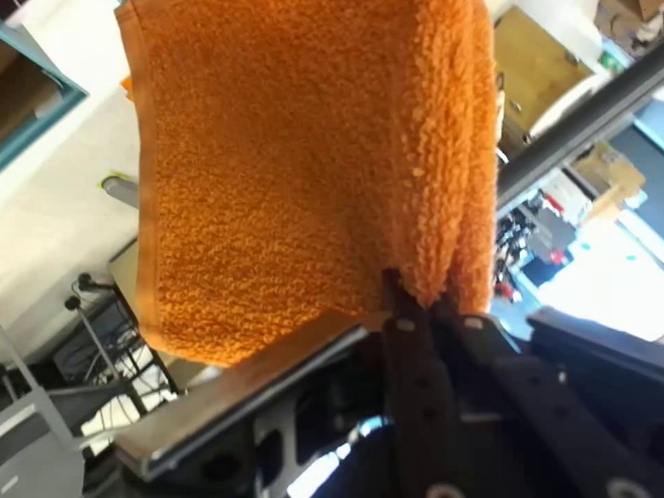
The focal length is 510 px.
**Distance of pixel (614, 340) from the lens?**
About 11.5 cm.

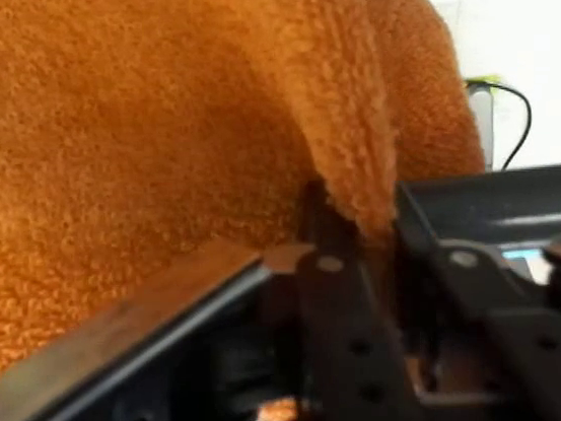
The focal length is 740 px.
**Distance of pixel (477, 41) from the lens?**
About 140.9 cm.

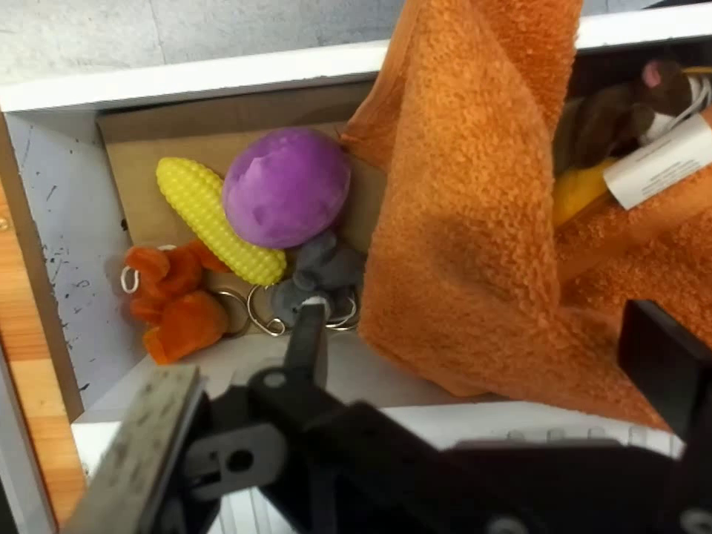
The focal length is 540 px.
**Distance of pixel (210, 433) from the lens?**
About 10.9 cm.

